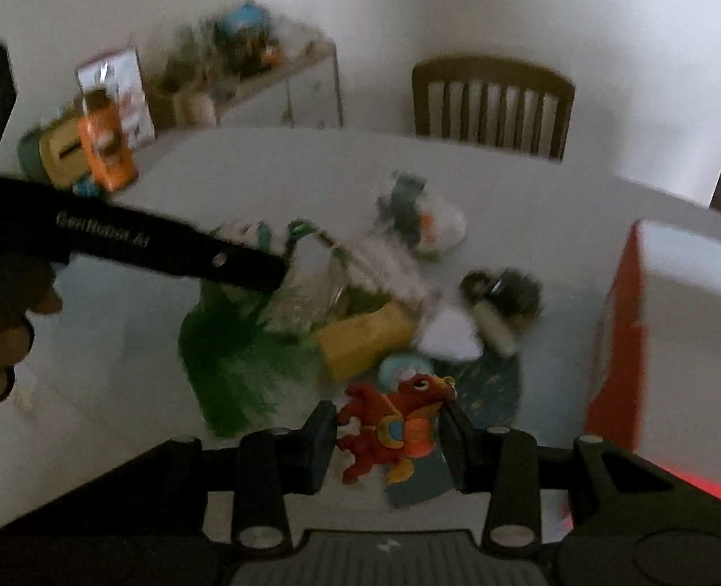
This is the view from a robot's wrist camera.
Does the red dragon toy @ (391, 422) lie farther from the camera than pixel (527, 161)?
No.
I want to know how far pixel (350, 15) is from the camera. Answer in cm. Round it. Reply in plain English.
It's about 115 cm away.
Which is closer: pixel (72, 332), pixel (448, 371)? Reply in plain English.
That would be pixel (448, 371).
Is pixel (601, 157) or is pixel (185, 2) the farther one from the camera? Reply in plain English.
Pixel (601, 157) lies farther out.
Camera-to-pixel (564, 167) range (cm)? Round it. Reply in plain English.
Close to 59 cm.
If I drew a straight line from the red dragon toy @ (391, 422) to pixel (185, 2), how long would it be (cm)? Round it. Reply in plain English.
~133 cm
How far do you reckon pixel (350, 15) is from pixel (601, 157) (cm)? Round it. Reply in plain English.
Roughly 90 cm.
